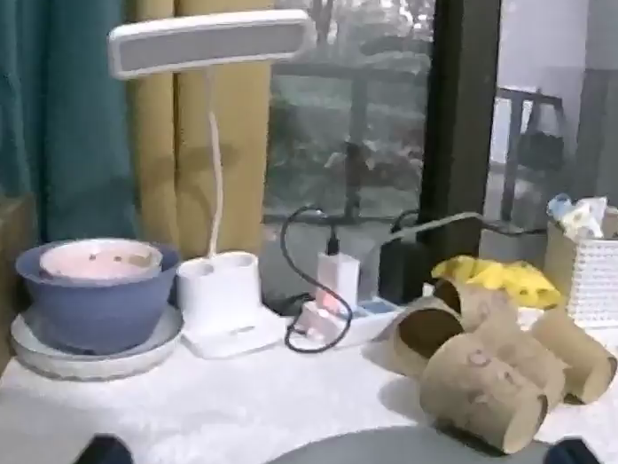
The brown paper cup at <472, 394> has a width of 6 cm.
